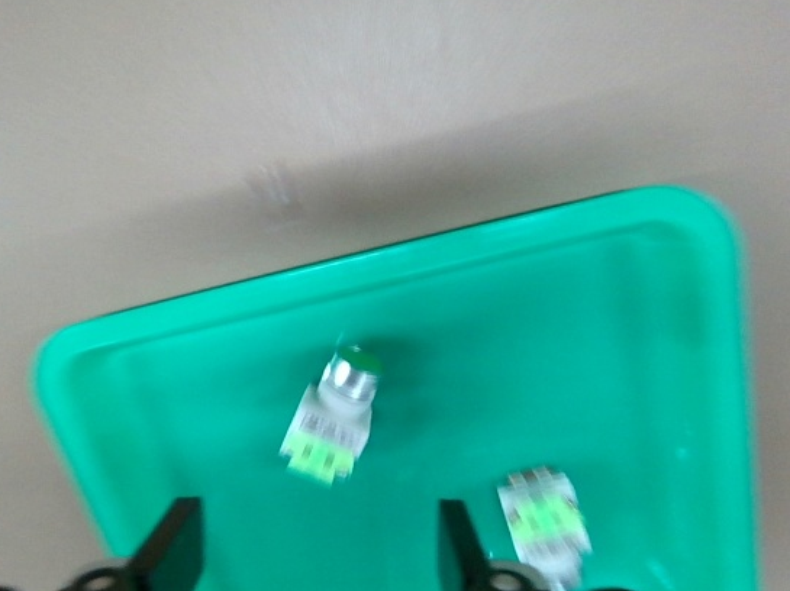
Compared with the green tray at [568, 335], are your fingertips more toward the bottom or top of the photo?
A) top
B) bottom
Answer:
B
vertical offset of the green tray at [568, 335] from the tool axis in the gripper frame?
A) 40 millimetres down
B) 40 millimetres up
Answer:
B
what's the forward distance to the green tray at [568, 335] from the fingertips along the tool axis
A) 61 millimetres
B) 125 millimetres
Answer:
B
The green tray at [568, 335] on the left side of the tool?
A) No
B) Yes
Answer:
A
